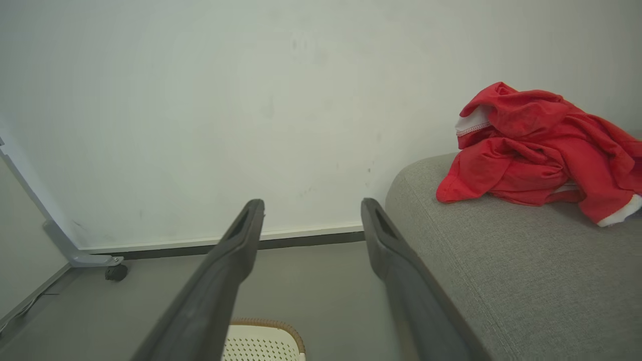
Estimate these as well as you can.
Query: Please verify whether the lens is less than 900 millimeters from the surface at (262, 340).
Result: yes
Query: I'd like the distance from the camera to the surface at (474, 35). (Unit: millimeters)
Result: Depth: 509 millimeters.
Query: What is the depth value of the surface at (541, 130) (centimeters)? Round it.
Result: Roughly 27 centimeters from the viewpoint.
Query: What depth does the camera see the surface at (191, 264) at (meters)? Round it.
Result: The camera is 0.83 meters from the surface at (191, 264).
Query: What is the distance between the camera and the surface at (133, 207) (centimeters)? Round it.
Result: About 78 centimeters from the camera.
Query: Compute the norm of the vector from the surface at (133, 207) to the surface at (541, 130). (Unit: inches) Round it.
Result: Straight line: 40 inches.
